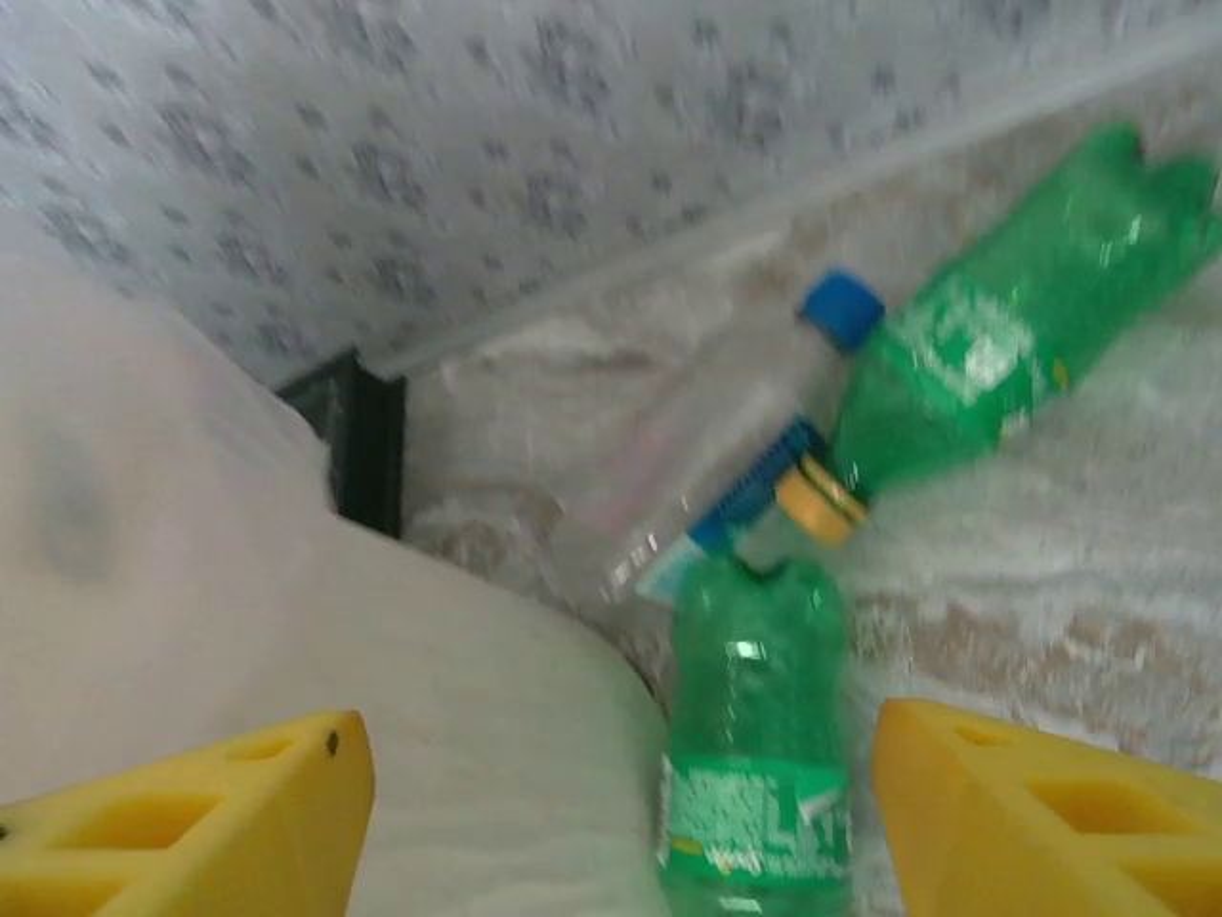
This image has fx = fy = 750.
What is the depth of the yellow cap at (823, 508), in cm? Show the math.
Physical size ~ 3.0 cm
Endpoints: (787, 474), (850, 534)
Size in the image = sqrt((850 - 787)**2 + (534 - 474)**2) = 87 px
Depth = focal length * physical size / size in the image = 750 * 3.0 / 87 = 25.9 cm
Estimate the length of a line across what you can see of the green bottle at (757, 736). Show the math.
Physical size ~ 5.5 cm
Endpoints: (671, 736), (844, 736)
Size in the image = 844 - 671 = 173 px
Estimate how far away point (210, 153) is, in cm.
36.8
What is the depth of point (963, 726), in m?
0.082
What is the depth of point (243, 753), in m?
0.078
